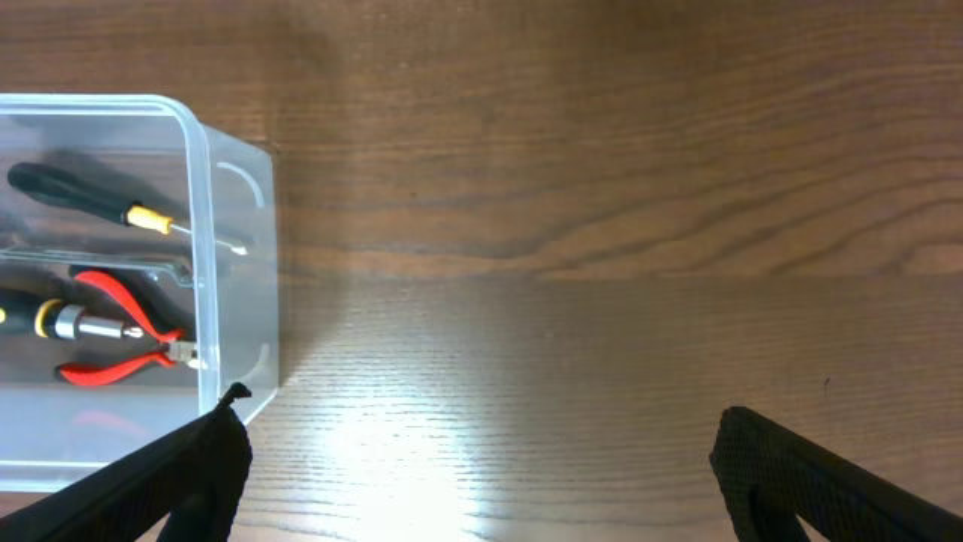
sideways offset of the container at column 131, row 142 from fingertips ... 226 mm to the left
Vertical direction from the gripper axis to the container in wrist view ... up
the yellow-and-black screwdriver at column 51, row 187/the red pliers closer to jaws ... the red pliers
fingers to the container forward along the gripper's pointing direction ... 246 mm
